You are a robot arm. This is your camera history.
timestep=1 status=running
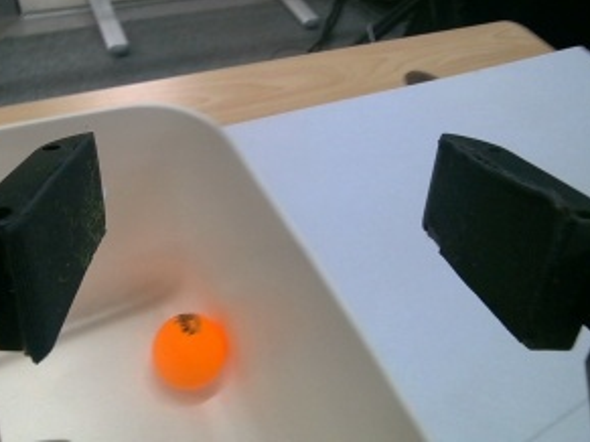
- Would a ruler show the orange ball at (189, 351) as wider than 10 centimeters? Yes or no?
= no
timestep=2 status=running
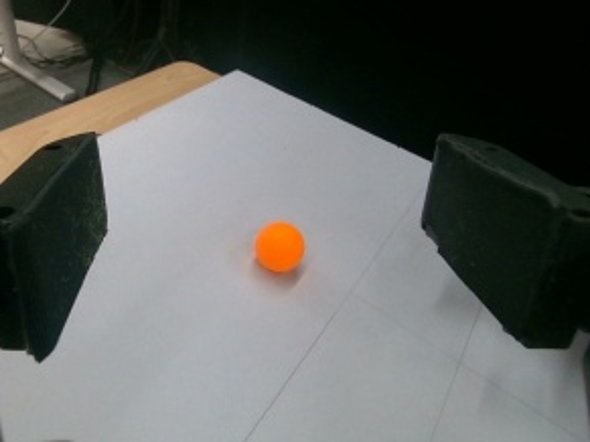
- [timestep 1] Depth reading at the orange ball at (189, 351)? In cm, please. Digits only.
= 23.8
